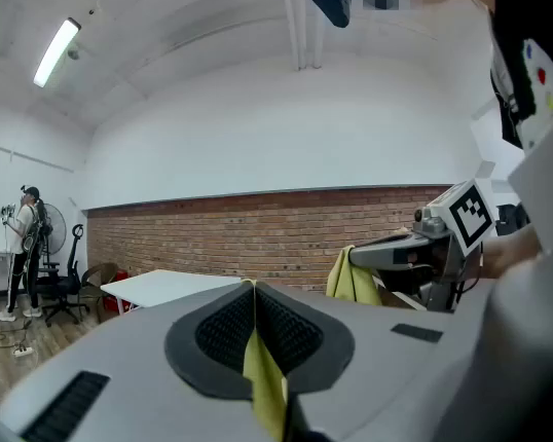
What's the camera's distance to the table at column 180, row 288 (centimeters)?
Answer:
88.6 centimeters.
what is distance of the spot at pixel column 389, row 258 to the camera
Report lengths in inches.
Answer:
6.6 inches.
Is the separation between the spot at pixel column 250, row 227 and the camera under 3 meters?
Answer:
Yep.
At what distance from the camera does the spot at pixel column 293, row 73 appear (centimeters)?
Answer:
126.7 centimeters.
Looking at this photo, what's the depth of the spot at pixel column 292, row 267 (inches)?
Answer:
53.5 inches.
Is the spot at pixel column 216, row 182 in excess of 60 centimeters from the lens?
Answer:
Yep.
